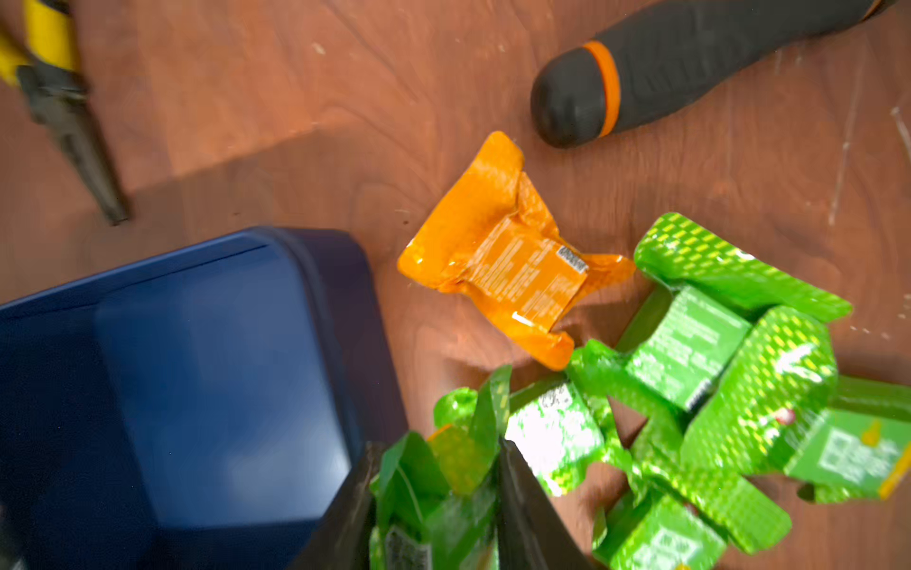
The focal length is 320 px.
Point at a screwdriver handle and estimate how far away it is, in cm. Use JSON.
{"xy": [659, 58], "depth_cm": 11.0}
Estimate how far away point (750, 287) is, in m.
0.121
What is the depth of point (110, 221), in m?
0.185
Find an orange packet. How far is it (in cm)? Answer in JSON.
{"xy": [488, 248], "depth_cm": 14.1}
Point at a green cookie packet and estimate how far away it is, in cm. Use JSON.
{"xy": [656, 535], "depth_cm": 14.0}
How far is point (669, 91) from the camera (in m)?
0.114
